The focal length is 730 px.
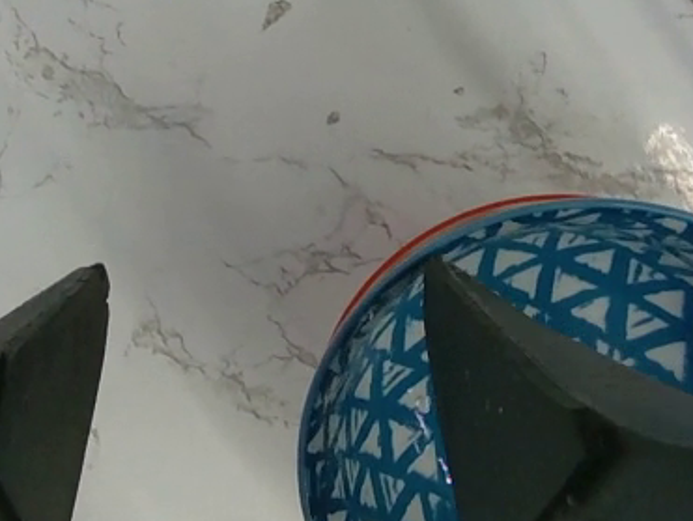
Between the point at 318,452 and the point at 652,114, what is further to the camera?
the point at 652,114

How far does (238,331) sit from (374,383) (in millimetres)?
62

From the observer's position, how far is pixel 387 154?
9.06 inches

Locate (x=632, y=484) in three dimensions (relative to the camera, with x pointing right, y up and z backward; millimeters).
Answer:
(25, -19, -68)

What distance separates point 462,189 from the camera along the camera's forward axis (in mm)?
231

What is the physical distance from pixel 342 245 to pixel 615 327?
0.082 m

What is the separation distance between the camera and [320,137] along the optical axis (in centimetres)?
23.0

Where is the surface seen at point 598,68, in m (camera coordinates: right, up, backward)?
(0.076, 0.058, -0.225)

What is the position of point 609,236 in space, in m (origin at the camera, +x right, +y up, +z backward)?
(0.060, 0.006, -0.173)

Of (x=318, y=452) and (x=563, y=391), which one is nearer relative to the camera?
(x=563, y=391)

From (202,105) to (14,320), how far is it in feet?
0.438

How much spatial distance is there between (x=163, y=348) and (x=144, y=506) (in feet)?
0.181

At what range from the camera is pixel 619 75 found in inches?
8.87

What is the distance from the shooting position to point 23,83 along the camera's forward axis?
9.03 inches

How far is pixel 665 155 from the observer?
22.8cm

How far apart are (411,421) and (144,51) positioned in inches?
5.49

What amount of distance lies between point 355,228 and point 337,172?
1.9 cm

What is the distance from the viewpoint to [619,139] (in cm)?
22.8

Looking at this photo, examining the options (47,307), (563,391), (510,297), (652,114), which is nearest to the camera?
(563,391)

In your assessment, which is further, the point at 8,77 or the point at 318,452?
the point at 8,77

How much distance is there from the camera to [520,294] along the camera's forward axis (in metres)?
0.198

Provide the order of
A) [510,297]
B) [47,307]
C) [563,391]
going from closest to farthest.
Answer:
[563,391], [47,307], [510,297]

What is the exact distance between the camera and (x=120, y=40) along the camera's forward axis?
8.92 inches
